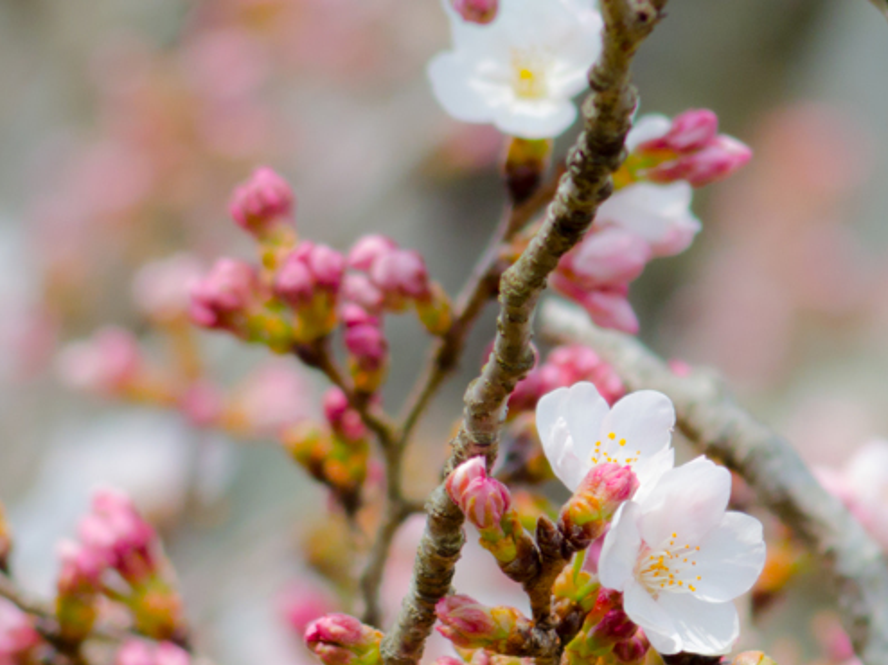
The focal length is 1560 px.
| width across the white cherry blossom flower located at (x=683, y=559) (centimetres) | 2.7 |
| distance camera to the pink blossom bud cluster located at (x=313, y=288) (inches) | 11.6 |
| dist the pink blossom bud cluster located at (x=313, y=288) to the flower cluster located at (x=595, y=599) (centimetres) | 10.3 |
